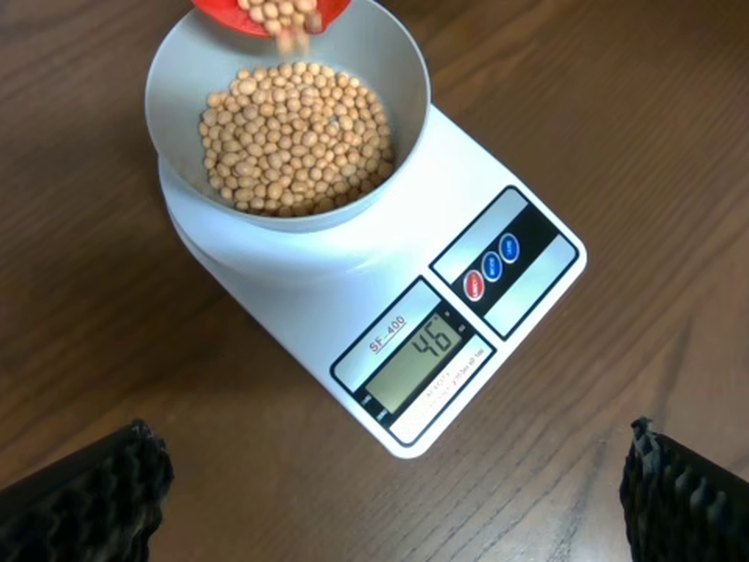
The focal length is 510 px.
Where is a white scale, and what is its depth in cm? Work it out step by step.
Location: (401, 297)
Edge pixels: (268, 330), (464, 134)
Apparent size = √((464 − 268)² + (330 − 134)²) = 277 px
Actual size ≈ 15.0 cm
Distance = focal length × actual size ÷ apparent size = 510 × 15.0 ÷ 277 = 27.6 cm
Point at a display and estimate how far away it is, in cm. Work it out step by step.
Location: (433, 342)
Edge pixels: (378, 401), (448, 325)
Apparent size = √((448 − 378)² + (401 − 325)²) = 103 px
Actual size ≈ 5.1 cm
Distance = focal length × actual size ÷ apparent size = 510 × 5.1 ÷ 103 = 25.3 cm
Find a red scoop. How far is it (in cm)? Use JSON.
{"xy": [248, 25], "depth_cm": 20.3}
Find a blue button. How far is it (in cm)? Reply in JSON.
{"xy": [509, 242], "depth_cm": 27.3}
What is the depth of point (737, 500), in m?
0.07
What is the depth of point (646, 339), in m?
0.28
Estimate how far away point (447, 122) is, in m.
0.29
